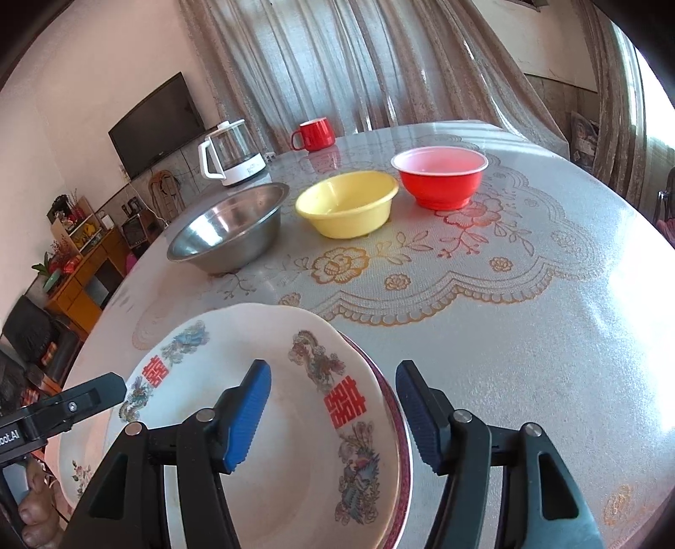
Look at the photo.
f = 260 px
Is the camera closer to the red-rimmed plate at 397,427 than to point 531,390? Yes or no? yes
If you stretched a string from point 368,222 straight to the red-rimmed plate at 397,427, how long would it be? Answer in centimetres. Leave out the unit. 20.1
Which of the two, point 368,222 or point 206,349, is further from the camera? point 368,222
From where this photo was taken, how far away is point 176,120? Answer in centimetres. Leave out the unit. 145.8
